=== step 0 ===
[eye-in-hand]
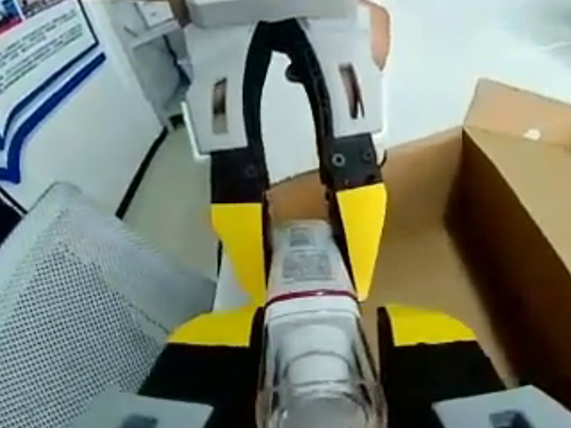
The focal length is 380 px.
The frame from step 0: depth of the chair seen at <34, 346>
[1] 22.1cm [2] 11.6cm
[1]
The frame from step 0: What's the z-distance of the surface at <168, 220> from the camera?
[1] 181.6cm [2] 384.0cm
[1]
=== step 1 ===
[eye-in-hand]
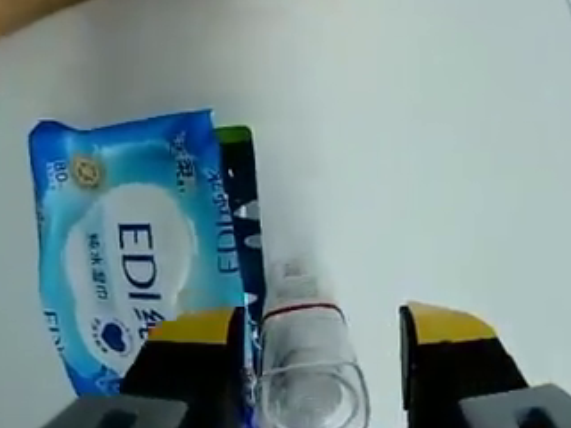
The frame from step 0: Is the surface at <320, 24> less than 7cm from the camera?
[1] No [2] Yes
[1]
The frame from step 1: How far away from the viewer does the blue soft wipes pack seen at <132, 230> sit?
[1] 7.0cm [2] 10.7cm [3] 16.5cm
[3]
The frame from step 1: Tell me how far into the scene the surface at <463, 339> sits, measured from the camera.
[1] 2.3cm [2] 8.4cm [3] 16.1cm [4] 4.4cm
[2]
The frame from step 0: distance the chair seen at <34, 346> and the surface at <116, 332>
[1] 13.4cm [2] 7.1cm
[2]
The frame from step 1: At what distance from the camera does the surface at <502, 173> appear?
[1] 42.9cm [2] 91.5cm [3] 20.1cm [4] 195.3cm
[3]
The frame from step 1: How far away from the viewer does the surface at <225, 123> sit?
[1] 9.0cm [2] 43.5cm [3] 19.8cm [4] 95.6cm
[3]
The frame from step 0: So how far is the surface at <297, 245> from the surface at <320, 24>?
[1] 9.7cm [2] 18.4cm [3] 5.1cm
[1]
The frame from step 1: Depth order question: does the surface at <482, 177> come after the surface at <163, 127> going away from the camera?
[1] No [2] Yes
[2]
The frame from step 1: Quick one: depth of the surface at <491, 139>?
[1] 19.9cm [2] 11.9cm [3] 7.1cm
[1]
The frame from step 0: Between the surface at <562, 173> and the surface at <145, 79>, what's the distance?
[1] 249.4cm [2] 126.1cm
[1]
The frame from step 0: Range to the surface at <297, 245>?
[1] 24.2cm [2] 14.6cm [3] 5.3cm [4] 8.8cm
[2]
